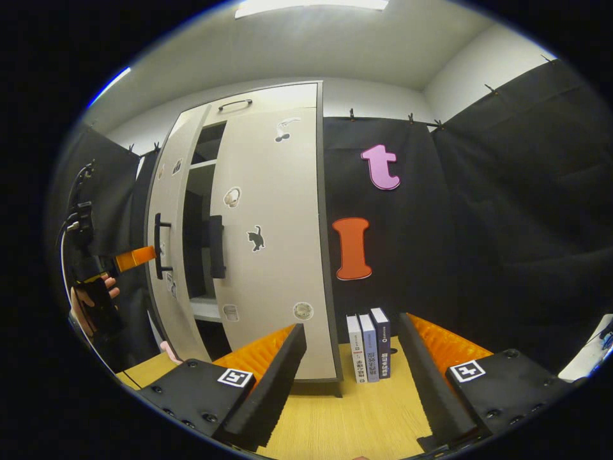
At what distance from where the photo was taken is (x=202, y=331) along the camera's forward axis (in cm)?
61.5

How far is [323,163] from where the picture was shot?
43.9 centimetres

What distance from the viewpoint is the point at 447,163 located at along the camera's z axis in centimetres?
88.7

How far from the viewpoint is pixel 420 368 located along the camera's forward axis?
0.068m

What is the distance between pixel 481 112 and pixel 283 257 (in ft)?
4.110

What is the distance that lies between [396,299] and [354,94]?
2.004 metres

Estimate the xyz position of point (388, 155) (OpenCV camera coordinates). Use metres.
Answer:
(0.421, -0.459, 0.959)

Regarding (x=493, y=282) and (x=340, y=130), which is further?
(x=340, y=130)

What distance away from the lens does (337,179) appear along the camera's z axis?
952 mm

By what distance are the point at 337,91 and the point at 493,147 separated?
157.9 centimetres

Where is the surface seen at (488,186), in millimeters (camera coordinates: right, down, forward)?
(840, -251, 654)

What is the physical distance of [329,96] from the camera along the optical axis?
153.5 centimetres

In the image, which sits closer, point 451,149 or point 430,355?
point 430,355

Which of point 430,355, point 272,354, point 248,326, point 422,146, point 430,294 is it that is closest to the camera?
point 430,355

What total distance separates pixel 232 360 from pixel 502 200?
3.462 feet

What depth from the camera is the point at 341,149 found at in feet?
3.216

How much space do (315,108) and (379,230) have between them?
2.168ft

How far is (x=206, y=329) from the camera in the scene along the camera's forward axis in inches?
24.78

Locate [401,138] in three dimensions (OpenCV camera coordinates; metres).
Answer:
(0.528, -0.618, 0.983)

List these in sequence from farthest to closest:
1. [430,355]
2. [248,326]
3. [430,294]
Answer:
[430,294]
[248,326]
[430,355]

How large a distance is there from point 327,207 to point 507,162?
0.916m

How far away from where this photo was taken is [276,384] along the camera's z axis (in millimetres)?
72
